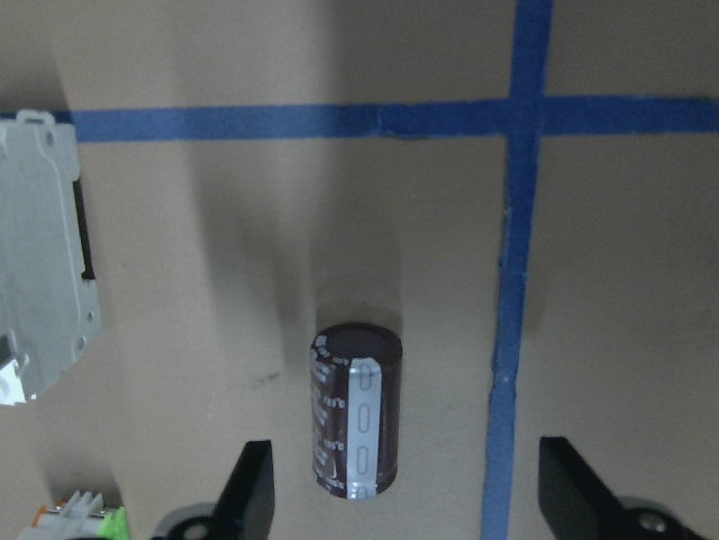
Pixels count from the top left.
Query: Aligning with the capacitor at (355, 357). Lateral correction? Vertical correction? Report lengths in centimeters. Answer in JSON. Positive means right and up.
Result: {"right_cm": -1.5, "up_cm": 3.2}
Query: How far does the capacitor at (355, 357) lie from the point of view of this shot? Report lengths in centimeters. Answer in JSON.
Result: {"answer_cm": 15.6}
